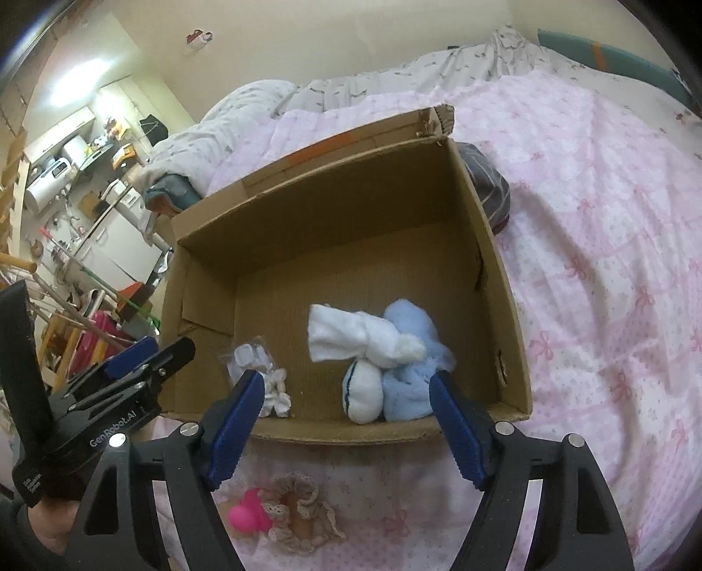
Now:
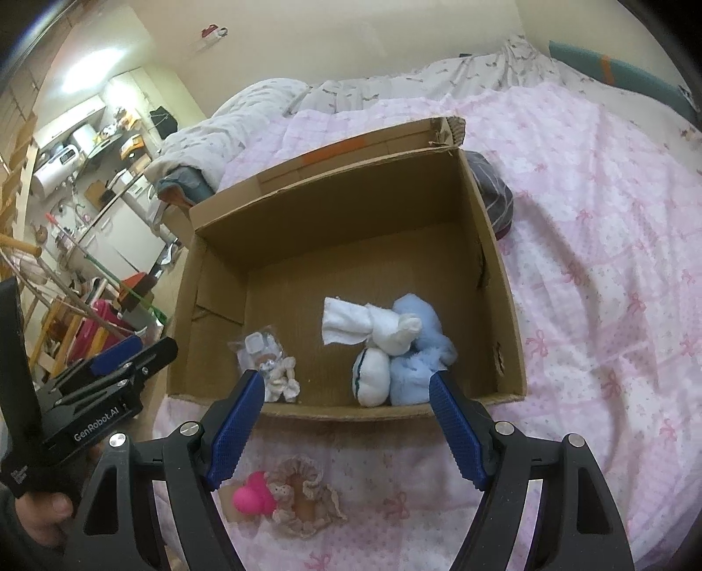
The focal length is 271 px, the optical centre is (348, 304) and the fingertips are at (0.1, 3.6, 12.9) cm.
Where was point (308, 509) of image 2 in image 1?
[305, 527]
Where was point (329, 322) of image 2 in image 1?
[318, 333]
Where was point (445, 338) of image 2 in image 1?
[442, 346]
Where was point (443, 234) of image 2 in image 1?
[437, 232]
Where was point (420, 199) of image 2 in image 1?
[409, 195]
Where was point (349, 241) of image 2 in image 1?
[339, 244]
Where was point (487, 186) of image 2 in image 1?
[481, 178]
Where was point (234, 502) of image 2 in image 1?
[231, 520]
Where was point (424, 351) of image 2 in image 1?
[419, 361]
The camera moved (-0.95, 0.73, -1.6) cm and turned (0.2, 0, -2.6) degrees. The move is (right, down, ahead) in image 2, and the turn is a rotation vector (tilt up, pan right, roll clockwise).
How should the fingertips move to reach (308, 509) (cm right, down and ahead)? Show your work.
In image 1: (305, 527)
Lens distortion: too large to triangulate
Estimated depth ≈ 17.7 cm
Right of the camera ≈ -3.4 cm
Down from the camera ≈ 17.2 cm
Offset = (right, down, depth) − fingertips = (-3.4, 17.2, 17.7) − (0.1, 3.6, 12.9) = (-3.5, 13.6, 4.8) cm
Is that point where the fingertips would close? no
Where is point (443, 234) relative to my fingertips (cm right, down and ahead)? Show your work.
In image 1: (437, 232)
Lens distortion: small
Without the rotation = (437, 232) rotated by (-0.2, 0, 2.6) degrees = (440, 237)
Parallax in x = 440 − 443 = -3 px, too small to triangulate
Estimated depth ≈ 26.4 cm
Right of the camera ≈ 9.9 cm
Down from the camera ≈ -7.3 cm
Offset = (right, down, depth) − fingertips = (9.9, -7.3, 26.4) − (0.1, 3.6, 12.9) = (9.8, -10.9, 13.5) cm
Is that point where the fingertips would close? no
